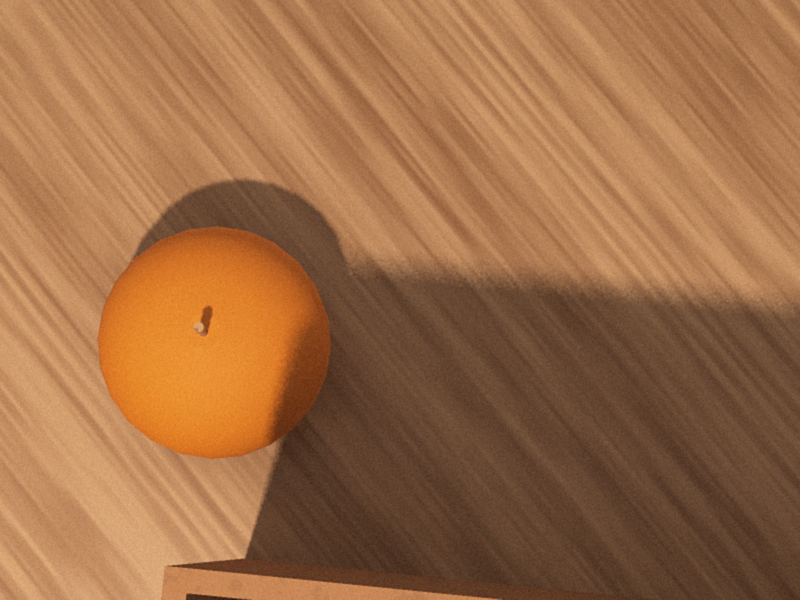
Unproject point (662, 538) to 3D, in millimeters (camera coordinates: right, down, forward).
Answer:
(72, 66, 544)

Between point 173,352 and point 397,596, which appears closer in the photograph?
point 397,596

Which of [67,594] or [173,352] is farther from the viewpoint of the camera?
[67,594]

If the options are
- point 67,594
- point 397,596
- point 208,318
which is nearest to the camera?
point 397,596

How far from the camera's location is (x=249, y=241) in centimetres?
51.3

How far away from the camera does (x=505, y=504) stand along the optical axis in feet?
1.790

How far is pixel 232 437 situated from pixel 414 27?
135mm

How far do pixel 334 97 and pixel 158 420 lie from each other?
0.372ft

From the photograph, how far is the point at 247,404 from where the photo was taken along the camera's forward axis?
50.0 cm

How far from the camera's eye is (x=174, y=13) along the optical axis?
56.4 cm

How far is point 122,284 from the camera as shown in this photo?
51.0 cm

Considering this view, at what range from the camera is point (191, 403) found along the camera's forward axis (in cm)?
49.8

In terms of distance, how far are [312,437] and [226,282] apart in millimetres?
68

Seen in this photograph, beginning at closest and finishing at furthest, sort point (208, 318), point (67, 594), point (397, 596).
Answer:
point (397, 596) < point (208, 318) < point (67, 594)

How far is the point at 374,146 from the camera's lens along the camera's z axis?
0.558 meters

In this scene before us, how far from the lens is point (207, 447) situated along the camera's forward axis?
0.508 metres

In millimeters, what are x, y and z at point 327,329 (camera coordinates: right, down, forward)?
(-19, 8, 519)

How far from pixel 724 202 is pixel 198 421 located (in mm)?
163

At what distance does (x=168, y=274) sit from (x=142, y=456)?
69mm

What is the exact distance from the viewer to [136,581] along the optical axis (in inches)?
21.43

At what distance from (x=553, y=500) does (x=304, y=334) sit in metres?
0.091

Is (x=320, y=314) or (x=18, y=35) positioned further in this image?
(x=18, y=35)

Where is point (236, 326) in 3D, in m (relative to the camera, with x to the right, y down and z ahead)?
(-0.041, 0.007, 0.496)
